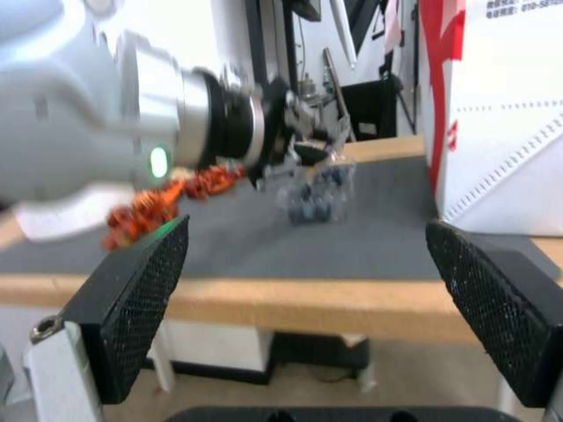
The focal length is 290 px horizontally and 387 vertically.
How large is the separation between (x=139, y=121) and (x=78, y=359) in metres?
0.187

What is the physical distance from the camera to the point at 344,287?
25.5 cm

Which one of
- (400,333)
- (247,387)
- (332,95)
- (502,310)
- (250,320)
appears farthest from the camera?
(332,95)

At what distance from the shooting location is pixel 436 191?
33.0 centimetres

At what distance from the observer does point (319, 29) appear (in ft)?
8.472

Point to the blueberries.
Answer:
(319,201)

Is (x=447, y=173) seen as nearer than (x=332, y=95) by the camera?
Yes

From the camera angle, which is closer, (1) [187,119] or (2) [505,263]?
(2) [505,263]

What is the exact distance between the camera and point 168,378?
50.03 inches

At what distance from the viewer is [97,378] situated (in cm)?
7.2

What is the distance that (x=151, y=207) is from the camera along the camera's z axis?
485 mm

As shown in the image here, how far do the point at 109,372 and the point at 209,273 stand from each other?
0.247m

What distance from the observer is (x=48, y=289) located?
1.152 ft

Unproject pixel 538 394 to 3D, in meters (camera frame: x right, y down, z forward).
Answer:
(0.064, 0.034, 0.071)

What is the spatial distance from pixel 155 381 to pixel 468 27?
4.938ft

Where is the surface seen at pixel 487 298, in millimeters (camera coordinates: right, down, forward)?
(62, 19, 84)

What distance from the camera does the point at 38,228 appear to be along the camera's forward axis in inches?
19.41

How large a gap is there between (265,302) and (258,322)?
0.017 meters
